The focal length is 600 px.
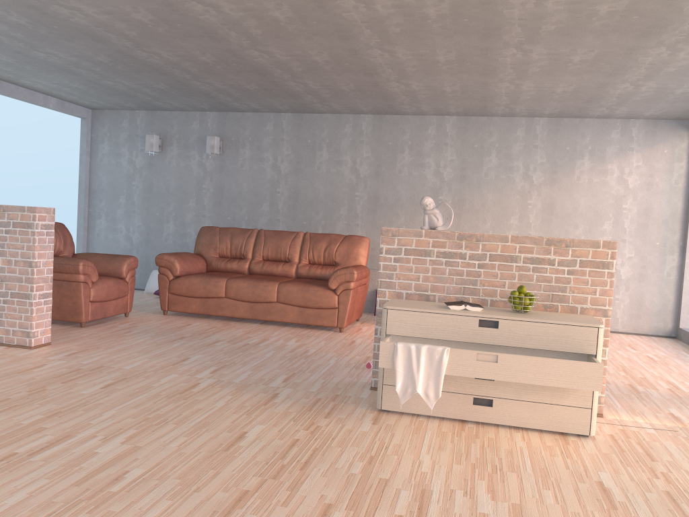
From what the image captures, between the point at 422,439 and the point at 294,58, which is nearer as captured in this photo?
the point at 422,439

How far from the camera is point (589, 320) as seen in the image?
3292 mm

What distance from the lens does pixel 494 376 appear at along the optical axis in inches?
120

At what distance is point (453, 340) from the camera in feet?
10.9

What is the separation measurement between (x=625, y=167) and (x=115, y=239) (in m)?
6.65

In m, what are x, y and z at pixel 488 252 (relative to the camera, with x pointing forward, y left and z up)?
(3.68, -0.89, 0.04)

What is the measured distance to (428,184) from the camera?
736 cm

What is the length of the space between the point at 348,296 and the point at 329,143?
2.56 metres

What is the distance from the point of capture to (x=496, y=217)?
23.6 ft

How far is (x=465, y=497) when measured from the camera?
2.37 metres

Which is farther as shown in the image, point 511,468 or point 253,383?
point 253,383

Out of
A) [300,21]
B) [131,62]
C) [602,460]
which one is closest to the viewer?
[602,460]

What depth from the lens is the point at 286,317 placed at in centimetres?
600

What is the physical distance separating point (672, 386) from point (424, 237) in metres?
2.34

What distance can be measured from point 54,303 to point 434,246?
3588mm

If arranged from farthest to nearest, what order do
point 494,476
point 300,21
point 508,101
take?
point 508,101, point 300,21, point 494,476

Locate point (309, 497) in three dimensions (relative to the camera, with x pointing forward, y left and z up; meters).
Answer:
(2.29, 0.14, -0.92)

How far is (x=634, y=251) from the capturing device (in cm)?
688

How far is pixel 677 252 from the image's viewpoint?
6776 mm

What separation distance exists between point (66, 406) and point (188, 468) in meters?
1.09

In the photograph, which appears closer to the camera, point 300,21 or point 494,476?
point 494,476

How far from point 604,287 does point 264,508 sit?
240 cm

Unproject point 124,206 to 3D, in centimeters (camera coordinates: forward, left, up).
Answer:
(830, 306, 73)
